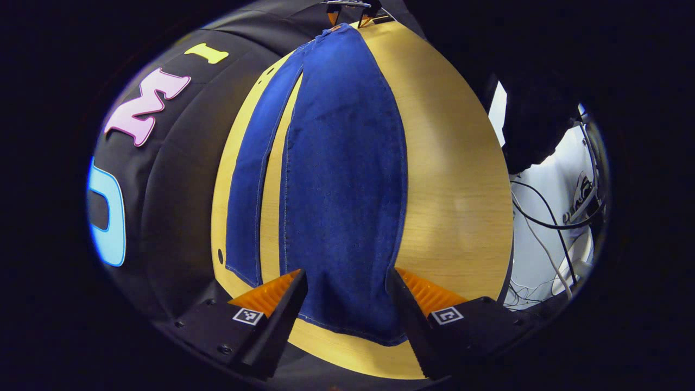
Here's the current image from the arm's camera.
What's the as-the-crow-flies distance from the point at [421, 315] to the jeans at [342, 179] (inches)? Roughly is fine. 6 in.
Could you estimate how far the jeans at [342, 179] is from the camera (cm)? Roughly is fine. 19 cm.
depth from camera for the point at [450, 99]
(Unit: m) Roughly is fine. 0.14 m.
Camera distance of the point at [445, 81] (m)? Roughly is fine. 0.15 m.
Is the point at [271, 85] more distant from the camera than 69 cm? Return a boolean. False
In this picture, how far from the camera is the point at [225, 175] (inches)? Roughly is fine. 18 in.
